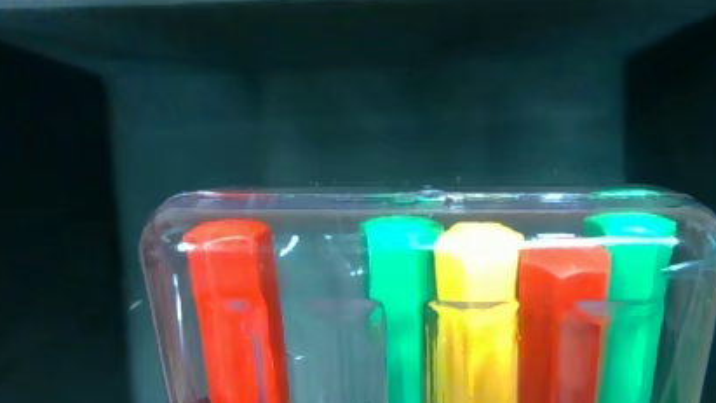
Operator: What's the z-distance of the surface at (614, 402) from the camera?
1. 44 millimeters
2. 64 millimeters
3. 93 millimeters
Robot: 2
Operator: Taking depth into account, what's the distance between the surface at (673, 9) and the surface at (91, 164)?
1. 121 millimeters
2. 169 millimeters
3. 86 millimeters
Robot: 2
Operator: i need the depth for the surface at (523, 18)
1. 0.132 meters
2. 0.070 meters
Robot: 1
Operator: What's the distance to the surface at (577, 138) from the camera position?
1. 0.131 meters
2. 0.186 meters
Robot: 2
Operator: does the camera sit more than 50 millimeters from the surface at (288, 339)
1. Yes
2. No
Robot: 1
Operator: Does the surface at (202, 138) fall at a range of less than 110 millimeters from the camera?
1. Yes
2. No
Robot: 2
